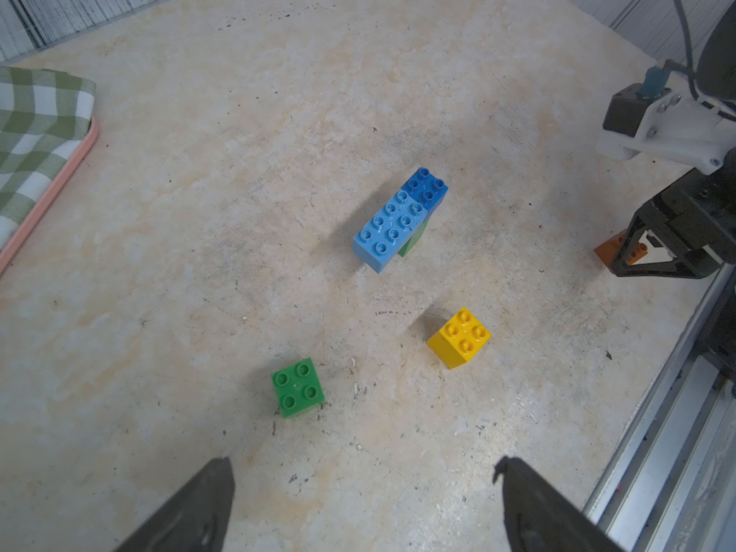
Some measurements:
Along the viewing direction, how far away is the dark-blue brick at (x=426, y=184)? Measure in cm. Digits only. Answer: 27.8
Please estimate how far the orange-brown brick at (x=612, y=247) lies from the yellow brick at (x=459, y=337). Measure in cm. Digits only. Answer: 21.3
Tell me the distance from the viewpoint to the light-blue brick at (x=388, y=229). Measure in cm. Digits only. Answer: 25.6
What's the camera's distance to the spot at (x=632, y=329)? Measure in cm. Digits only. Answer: 31.6
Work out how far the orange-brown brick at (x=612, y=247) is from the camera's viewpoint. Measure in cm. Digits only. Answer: 33.2
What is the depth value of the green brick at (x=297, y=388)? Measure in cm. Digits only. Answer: 21.6
